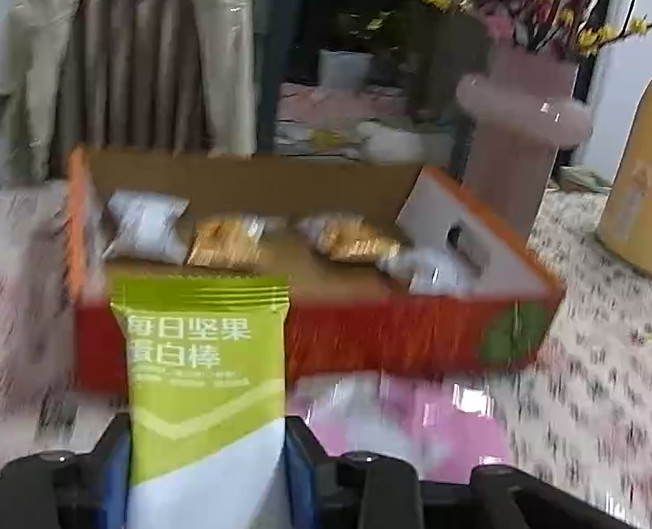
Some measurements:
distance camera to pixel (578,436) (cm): 38.3
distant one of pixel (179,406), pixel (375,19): pixel (375,19)
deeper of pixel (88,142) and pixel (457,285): pixel (88,142)
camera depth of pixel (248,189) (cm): 53.0
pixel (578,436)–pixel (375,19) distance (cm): 378.2
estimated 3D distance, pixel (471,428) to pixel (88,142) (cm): 112.0
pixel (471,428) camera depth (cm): 34.2
